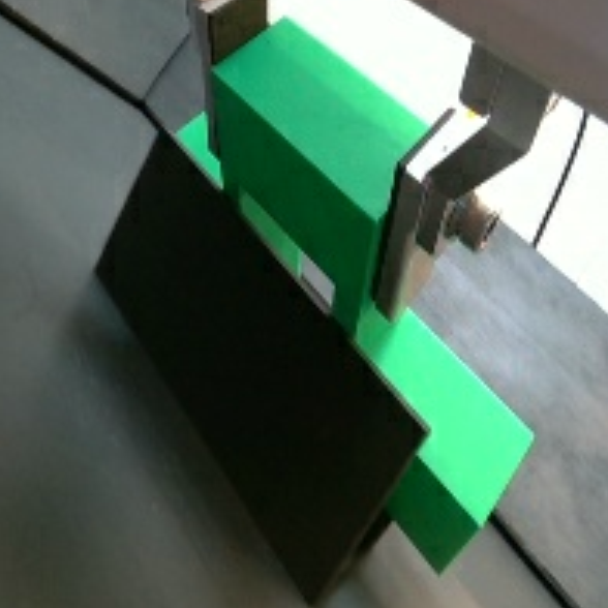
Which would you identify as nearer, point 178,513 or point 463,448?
point 178,513

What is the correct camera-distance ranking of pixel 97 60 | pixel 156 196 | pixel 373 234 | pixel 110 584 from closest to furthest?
pixel 110 584, pixel 373 234, pixel 156 196, pixel 97 60

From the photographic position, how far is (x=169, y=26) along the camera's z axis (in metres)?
0.528

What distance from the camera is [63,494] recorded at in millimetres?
99

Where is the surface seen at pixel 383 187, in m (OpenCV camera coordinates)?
(0.019, -0.022, 0.121)

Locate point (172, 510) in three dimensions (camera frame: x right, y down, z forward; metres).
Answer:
(-0.033, 0.039, 0.120)

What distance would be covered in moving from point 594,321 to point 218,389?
37.8cm

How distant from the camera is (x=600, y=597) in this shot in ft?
1.018

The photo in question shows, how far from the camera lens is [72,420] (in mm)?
116

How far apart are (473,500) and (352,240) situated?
0.070 m

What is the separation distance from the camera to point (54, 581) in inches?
3.32

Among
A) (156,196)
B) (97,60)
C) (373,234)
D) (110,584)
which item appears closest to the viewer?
(110,584)

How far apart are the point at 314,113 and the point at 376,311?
0.153ft

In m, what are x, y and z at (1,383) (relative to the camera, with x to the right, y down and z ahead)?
(-0.069, 0.014, 0.107)

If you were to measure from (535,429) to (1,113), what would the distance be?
36.8 cm

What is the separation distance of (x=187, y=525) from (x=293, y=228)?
0.067 m

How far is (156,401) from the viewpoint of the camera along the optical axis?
0.149m

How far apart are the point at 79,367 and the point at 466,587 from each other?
0.182 meters

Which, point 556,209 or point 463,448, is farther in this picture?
point 556,209

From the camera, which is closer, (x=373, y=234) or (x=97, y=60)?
(x=373, y=234)

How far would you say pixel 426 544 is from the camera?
0.525 feet

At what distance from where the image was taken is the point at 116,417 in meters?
0.129

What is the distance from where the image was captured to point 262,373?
0.145m
